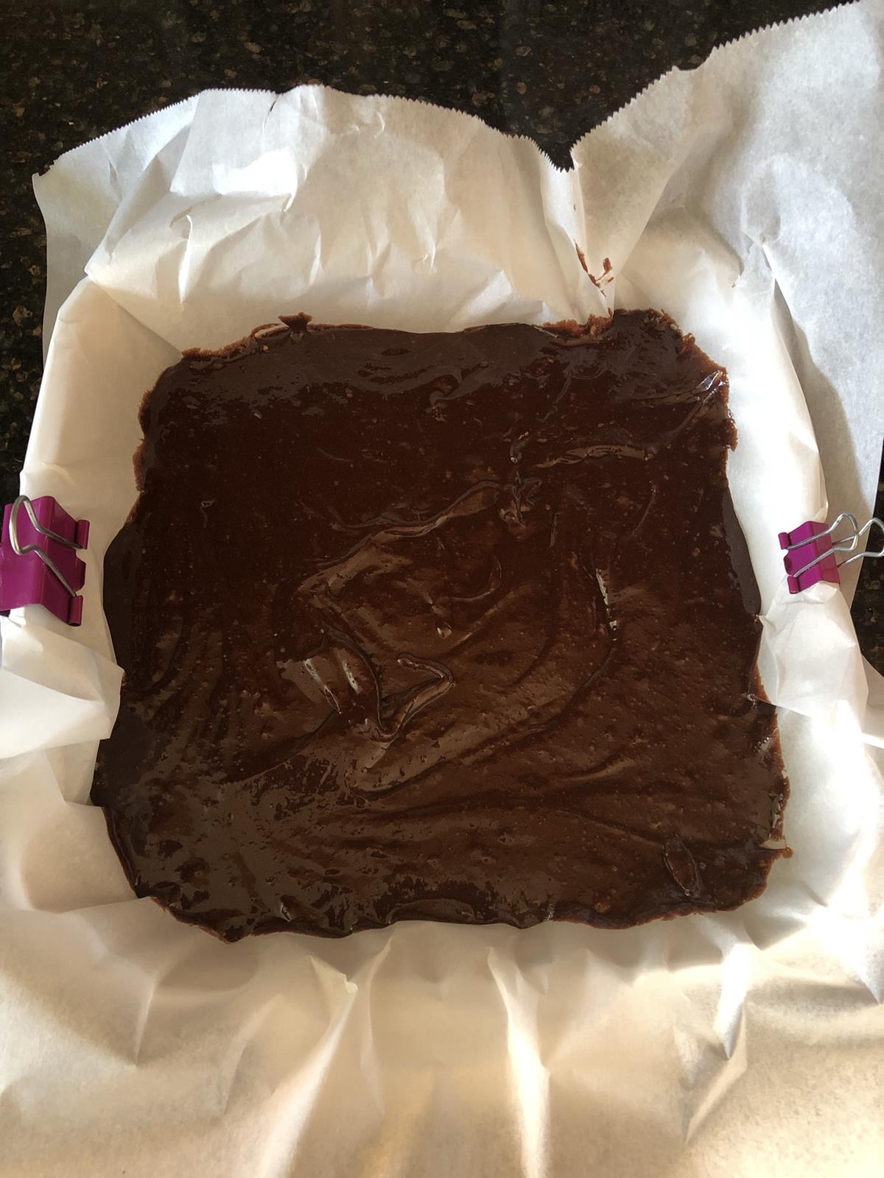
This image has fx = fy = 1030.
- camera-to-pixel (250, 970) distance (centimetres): 29.1
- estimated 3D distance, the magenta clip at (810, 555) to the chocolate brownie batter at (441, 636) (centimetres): 11.2
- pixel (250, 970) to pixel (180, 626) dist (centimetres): 10.3
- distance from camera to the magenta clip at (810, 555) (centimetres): 29.7
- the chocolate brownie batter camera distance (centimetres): 31.9
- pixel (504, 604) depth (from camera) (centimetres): 32.2
